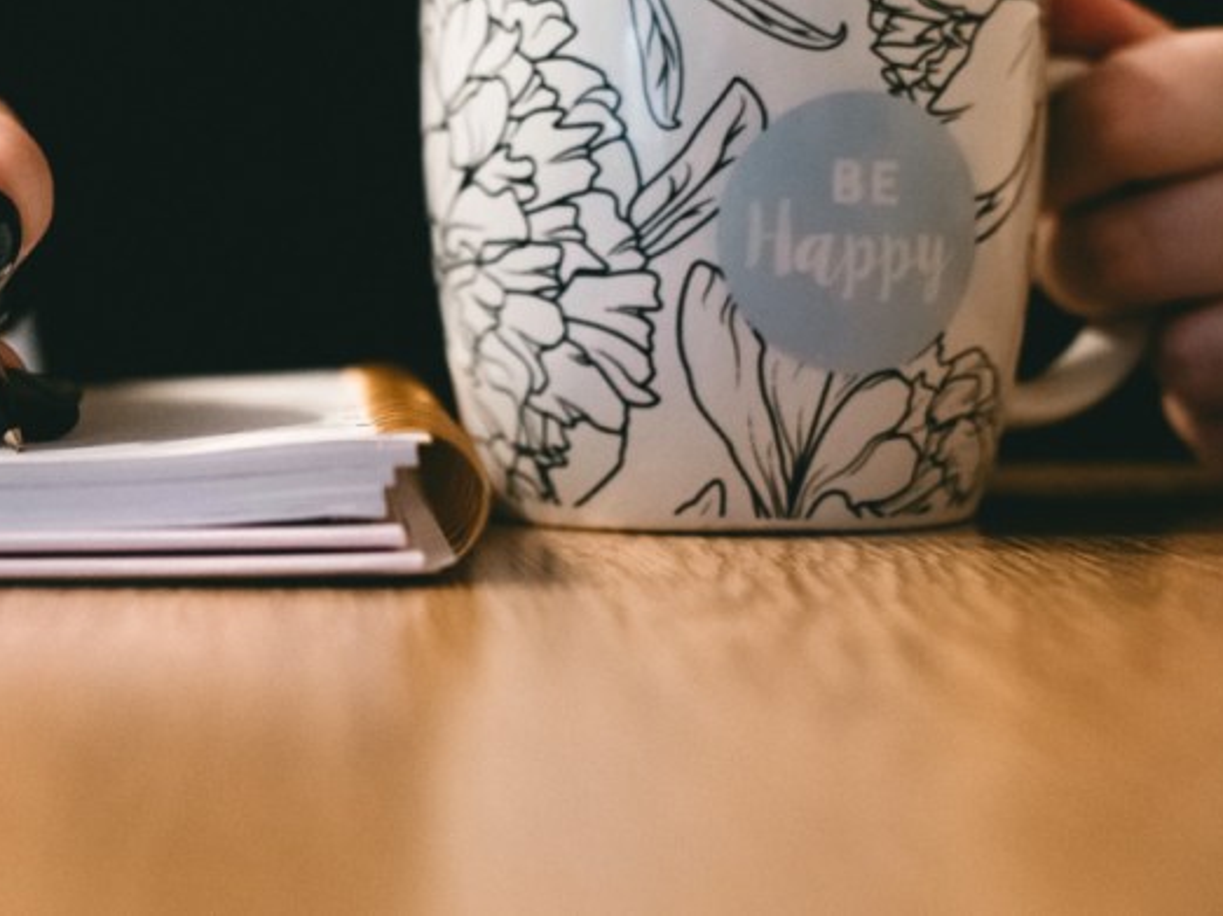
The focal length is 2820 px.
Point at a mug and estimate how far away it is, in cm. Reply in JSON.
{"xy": [739, 221], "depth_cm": 41.0}
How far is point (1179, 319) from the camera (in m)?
0.480
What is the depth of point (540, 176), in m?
0.421
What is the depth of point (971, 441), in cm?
43.1
